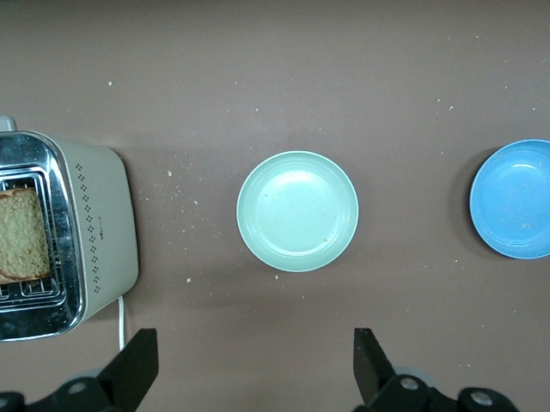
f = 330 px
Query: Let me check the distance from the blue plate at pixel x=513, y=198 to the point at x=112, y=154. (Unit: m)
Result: Going straight from the blue plate at pixel x=513, y=198 to the point at x=112, y=154 covers 0.664 m.
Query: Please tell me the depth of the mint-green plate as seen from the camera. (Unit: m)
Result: Seen from the camera, the mint-green plate lies at a depth of 0.560 m.
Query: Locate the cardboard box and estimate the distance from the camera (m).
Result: This photo doesn't show any cardboard box.
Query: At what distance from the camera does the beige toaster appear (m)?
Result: The range from the camera to the beige toaster is 0.428 m.
